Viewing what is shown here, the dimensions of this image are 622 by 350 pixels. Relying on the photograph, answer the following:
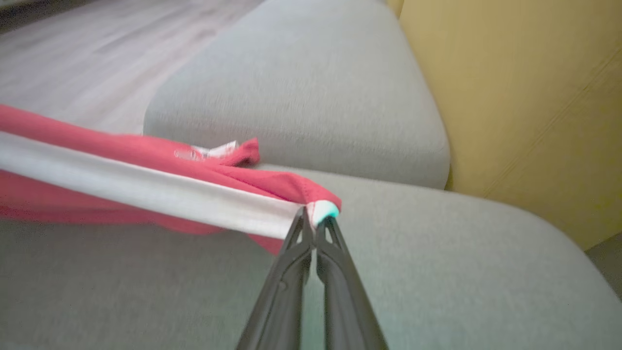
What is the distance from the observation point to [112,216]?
0.643 feet

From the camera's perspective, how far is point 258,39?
1.746 ft

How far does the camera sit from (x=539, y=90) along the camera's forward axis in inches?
11.71

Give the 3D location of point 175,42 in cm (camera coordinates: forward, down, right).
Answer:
(136.2, -88.8, -79.1)

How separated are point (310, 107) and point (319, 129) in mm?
45

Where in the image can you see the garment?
(146,189)

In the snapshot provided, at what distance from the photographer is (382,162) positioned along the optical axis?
0.39 m

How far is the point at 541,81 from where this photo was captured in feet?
0.96

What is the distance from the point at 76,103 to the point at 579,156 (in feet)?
4.81

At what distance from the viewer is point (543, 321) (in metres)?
0.19

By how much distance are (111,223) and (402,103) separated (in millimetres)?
456

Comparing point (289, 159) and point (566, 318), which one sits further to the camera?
point (289, 159)

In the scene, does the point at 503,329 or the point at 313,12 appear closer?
the point at 503,329

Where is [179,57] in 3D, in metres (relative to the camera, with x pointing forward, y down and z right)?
(1.238, -0.722, -0.695)

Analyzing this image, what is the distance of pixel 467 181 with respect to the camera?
413 millimetres

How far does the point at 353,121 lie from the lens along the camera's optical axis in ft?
1.28

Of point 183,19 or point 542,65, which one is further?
point 183,19

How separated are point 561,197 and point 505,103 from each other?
16.2cm
